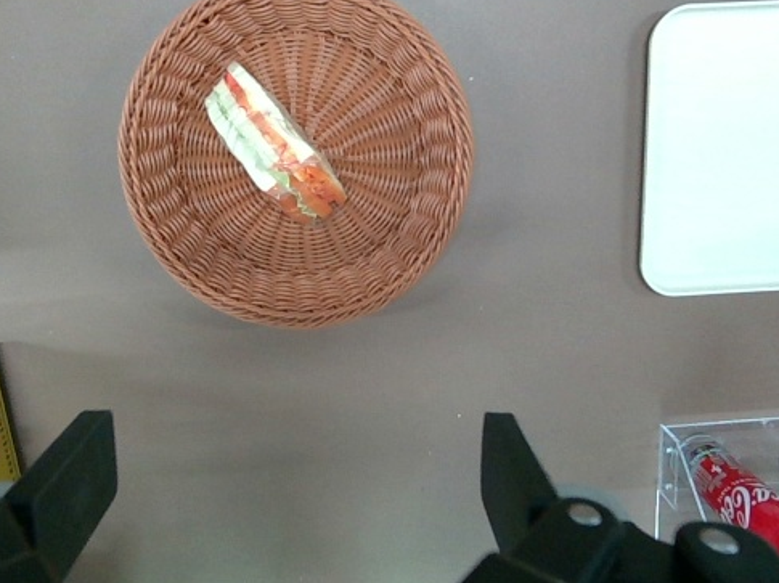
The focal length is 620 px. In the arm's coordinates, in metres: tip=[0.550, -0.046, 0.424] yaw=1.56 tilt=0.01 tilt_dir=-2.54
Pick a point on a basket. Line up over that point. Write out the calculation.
Basket: at (342, 57)
Where the gripper would land: (335, 208)
Offset right in the picture ≈ 0.009 m
Offset up in the picture ≈ 0.133 m
Picture right, in the arm's axes = (cos(yaw), sin(yaw)) = (cos(1.56), sin(1.56)) = (0.011, 1.000)
Picture up, in the arm's axes = (-sin(yaw), cos(yaw)) = (-1.000, 0.011)
Move = offset right * picture right + offset up * picture up = 0.009 * (0.011, 1.000) + 0.133 * (-1.000, 0.011) = (-0.133, 0.010) m
Target = tip + move = (0.550, -0.046) + (-0.133, 0.010) = (0.417, -0.036) m
Distance to move = sqrt((-0.133)^2 + 0.010^2) = 0.133 m
Lined up before moving (within 0.02 m)? 0.133 >= 0.02, so no
